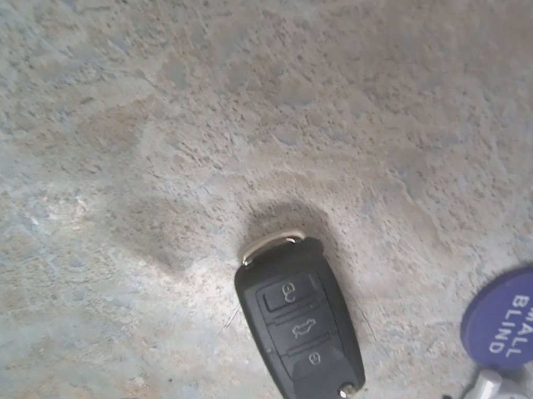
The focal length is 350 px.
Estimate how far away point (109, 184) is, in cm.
10.5
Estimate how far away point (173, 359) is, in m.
0.13
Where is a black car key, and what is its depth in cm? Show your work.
Pixel: (292, 302)
Opposite edges: (254, 339), (344, 302)
Size in pixels = √((344 - 254)² + (339 - 302)²) = 97 px
Real size ≈ 3.1 cm
Distance = focal length · real size / size in pixels = 350 · 3.1 / 97 = 11.2 cm
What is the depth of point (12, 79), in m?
0.09
